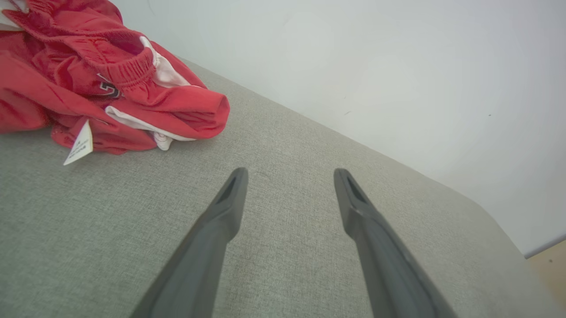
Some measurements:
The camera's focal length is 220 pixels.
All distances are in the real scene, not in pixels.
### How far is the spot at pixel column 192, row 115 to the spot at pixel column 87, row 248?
13.7 cm

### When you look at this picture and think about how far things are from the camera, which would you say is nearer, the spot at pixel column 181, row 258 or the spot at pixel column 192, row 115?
The spot at pixel column 181, row 258

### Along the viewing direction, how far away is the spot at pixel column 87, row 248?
14.7 cm

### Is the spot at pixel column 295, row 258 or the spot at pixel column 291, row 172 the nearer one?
The spot at pixel column 295, row 258

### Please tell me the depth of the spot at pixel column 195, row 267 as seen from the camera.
6.1 cm

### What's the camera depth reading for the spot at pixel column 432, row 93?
59.7 cm

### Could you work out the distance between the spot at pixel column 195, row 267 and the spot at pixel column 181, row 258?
0.5 cm

